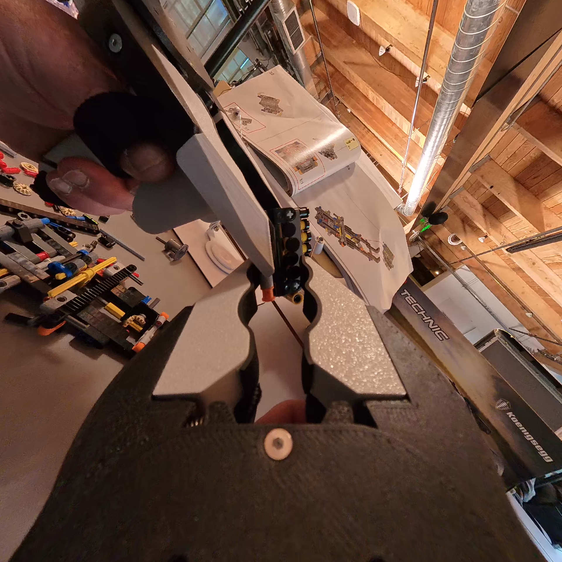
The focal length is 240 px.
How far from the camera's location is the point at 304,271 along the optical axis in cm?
12.4

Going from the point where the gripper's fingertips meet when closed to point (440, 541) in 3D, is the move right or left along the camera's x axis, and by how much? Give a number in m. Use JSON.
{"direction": "right", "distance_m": 0.025}

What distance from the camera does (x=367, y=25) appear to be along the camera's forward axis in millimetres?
3364

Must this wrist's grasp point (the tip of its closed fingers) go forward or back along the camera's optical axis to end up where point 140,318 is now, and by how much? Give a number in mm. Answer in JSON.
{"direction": "forward", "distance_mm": 72}

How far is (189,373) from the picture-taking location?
0.222ft

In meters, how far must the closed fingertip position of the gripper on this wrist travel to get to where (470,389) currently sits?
0.450

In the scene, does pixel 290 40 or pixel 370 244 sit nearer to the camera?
pixel 370 244

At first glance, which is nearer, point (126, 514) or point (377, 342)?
point (126, 514)

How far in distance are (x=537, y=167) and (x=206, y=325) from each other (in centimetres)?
485.2

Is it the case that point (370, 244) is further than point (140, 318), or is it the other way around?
point (370, 244)

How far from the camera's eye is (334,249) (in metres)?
0.374

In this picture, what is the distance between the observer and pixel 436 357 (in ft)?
1.432

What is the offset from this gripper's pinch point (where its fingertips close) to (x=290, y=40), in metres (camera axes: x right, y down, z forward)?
(0.182, -4.743, 4.513)

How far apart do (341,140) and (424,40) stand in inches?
161.39

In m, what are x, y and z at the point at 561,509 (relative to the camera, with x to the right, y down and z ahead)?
(3.023, 2.468, 2.543)

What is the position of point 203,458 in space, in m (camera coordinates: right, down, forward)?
(-0.015, 0.035, 0.047)

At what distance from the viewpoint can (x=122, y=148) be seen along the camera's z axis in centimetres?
10.2

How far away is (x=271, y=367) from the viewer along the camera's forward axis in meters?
0.371

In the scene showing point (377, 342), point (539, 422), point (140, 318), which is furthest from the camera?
point (539, 422)

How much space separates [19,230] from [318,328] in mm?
240

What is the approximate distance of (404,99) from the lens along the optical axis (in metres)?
4.124

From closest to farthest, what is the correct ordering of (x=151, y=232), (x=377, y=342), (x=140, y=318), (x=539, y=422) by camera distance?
1. (x=377, y=342)
2. (x=151, y=232)
3. (x=140, y=318)
4. (x=539, y=422)

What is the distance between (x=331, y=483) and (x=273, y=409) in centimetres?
7.3

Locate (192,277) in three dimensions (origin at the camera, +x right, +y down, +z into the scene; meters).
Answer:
(-0.135, -0.006, 0.360)

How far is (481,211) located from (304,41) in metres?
4.957

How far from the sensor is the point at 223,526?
3.9cm

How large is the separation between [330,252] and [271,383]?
218mm
